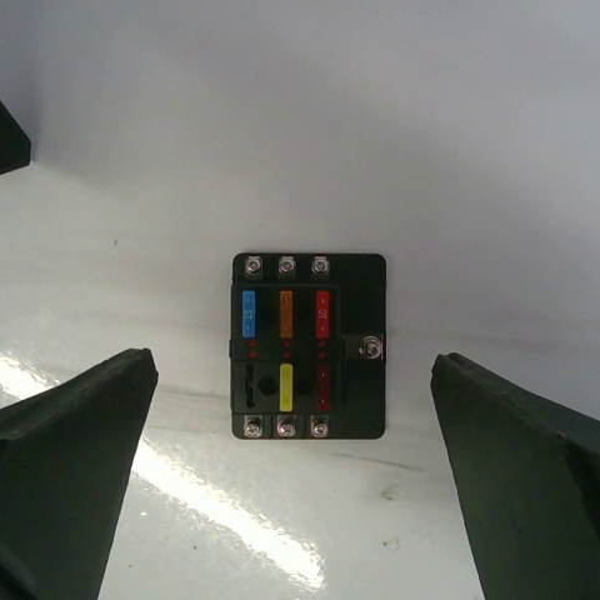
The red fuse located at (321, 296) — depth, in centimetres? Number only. 19.9
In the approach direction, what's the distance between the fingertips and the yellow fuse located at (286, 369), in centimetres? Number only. 2.6
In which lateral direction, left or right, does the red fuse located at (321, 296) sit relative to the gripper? right
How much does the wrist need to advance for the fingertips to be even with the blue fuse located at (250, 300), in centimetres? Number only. 4.6
